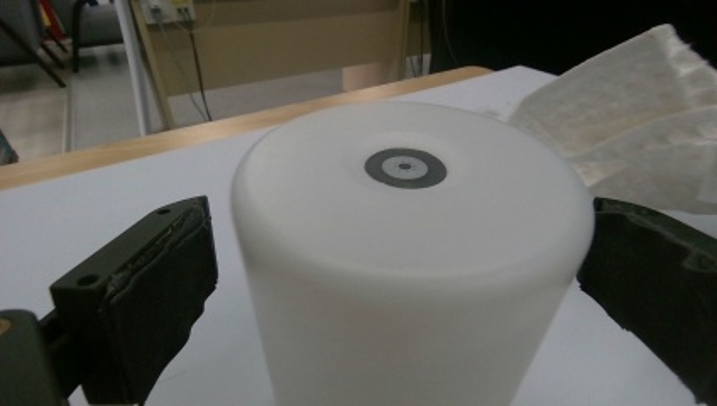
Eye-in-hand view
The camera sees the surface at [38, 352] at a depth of 5 cm.
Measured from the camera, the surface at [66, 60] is 296 cm away.
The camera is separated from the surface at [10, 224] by 26 cm.
